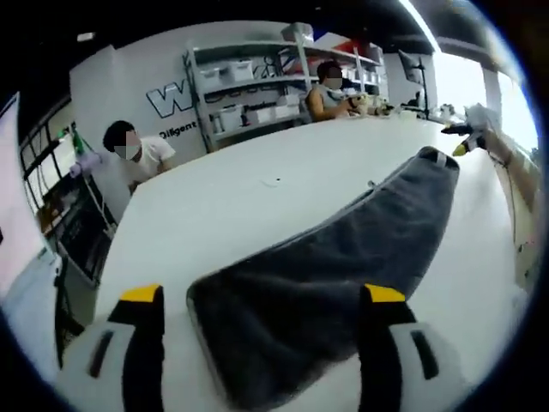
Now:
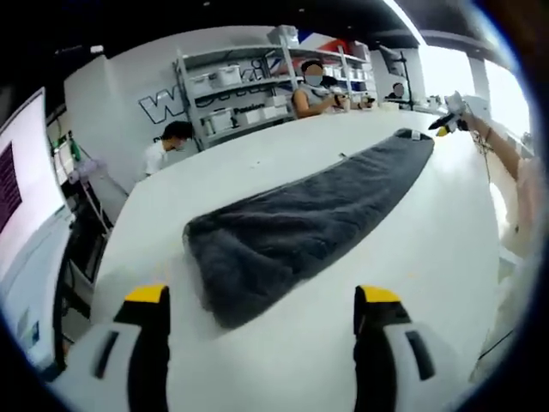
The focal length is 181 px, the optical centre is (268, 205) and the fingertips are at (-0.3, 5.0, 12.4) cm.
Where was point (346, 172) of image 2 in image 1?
[379, 213]
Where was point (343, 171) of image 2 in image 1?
[376, 210]
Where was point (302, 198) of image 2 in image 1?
[331, 255]
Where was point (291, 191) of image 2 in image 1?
[318, 242]
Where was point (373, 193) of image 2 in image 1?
[411, 248]
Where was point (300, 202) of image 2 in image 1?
[332, 261]
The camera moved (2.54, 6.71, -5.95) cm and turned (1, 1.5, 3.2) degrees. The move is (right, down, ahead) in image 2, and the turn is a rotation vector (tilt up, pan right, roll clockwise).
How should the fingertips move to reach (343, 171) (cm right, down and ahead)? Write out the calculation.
Same point in image 1: (376, 210)
Lens distortion: too large to triangulate
Depth ≈ 31.2 cm
Right of the camera ≈ 14.1 cm
Down from the camera ≈ -6.4 cm
Offset = (right, down, depth) - fingertips = (14.1, -6.4, 31.2) - (-0.3, 5.0, 12.4) = (14.4, -11.4, 18.8) cm
Between the fingers? no
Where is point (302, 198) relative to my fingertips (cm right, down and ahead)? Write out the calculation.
Same point in image 1: (331, 255)
Lens distortion: small
With the camera's turn undone = (331, 255) rotated by (-1, -1.5, -3.2) degrees = (329, 254)
Parallax in y = 254 - 198 = 56 px
Pixels from centre = 254 - 205 = 49 px
Depth = (focal length * move down - pixels from centre * move ahead) / parallax = (181 * 6.71 - 49 * (-5.95)) / 56 = (1214.51 - (-291.55)) / 56 = 1506.06 / 56 = 26.9 cm
Right of the camera = (x - centre x) * depth / focal length = (302 - 268) * 26.9 / 181 = 5.1 cm
Down from the camera = (y - centre y) * depth / focal length = (198 - 205) * 26.9 / 181 = -1.0 cm
Offset = (right, down, depth) - fingertips = (5.1, -1.0, 26.9) - (-0.3, 5.0, 12.4) = (5.4, -6.0, 14.5) cm
Between the fingers? no
